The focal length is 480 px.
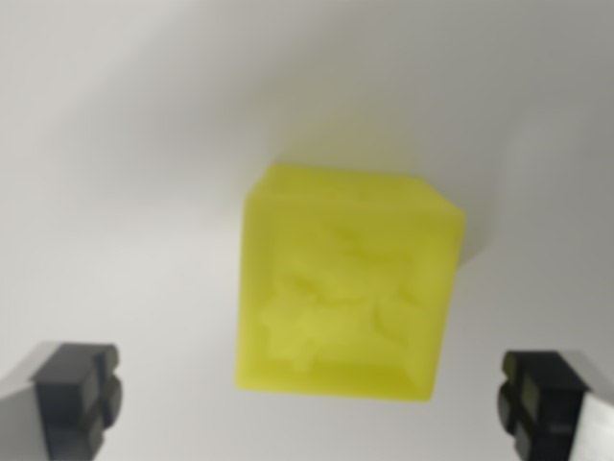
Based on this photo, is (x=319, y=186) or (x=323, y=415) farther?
(x=323, y=415)

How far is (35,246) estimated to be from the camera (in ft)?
0.590

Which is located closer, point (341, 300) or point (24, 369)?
point (24, 369)

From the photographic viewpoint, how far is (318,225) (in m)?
0.122

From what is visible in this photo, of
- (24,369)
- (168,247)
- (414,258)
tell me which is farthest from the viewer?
(168,247)

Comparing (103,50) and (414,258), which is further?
(103,50)

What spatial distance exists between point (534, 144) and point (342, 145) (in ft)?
0.216

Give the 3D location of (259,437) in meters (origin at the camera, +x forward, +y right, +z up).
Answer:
(0.203, -0.023, -0.085)

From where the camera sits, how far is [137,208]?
0.576 ft

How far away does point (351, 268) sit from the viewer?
0.126 metres

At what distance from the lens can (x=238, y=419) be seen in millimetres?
201

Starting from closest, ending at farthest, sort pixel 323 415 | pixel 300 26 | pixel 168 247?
pixel 300 26, pixel 168 247, pixel 323 415

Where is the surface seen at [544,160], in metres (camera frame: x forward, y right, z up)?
(0.169, 0.079, 0.025)

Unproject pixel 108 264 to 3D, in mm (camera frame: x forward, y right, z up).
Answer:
(182, -77, -12)

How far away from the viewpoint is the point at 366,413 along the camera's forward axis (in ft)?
0.654

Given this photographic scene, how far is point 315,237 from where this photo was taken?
0.405 ft

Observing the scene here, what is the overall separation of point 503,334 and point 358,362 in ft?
0.270

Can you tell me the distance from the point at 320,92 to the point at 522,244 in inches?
3.57

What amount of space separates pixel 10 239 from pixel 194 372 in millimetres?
84

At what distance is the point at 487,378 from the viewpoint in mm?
194

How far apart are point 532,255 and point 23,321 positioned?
194 millimetres

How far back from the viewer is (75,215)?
0.176m

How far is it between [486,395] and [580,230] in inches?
2.91
